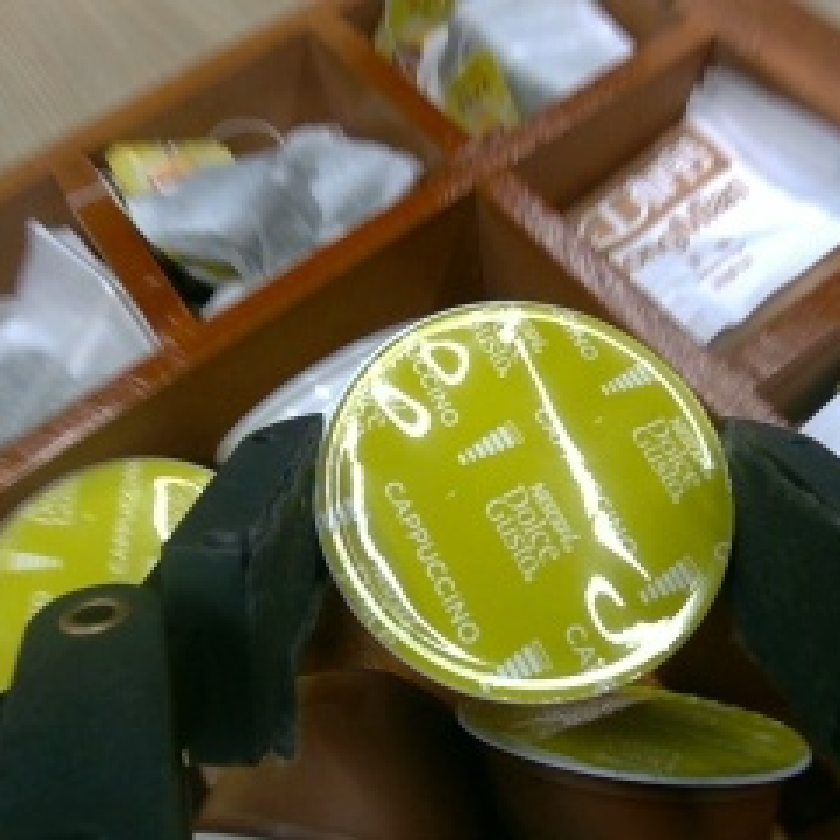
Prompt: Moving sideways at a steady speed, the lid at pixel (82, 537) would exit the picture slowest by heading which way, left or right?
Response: Right.

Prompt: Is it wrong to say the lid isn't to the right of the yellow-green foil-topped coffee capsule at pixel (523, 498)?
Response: No.

